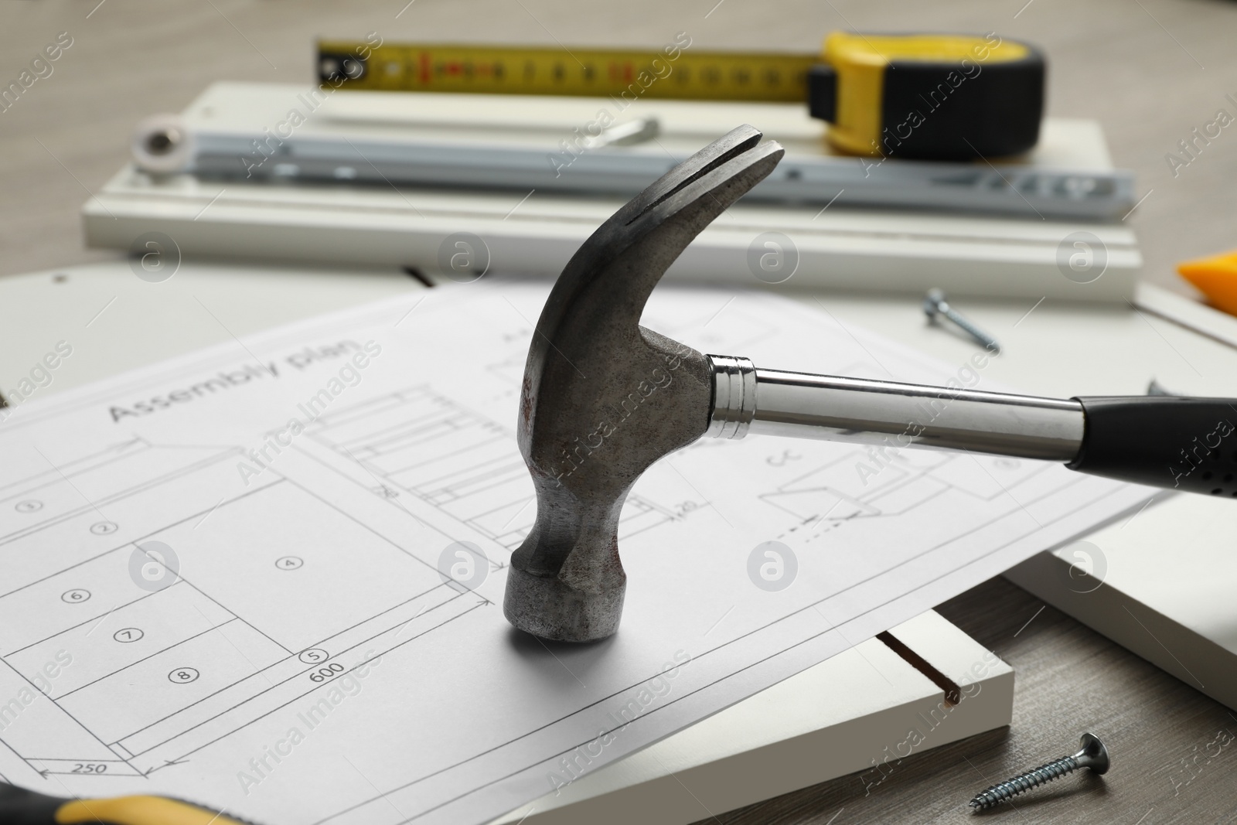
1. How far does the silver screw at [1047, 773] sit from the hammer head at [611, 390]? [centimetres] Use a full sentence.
The vector from the hammer head at [611, 390] to the silver screw at [1047, 773] has a length of 11.6 cm.
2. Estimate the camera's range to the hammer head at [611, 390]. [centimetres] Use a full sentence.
The distance from the camera to the hammer head at [611, 390] comes out to 35.6 cm.
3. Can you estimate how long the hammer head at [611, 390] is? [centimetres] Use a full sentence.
Measured along its longest side, the hammer head at [611, 390] is about 10.8 cm.
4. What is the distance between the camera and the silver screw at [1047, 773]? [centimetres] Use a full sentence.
From where the picture was taken, the silver screw at [1047, 773] is about 36.0 cm away.
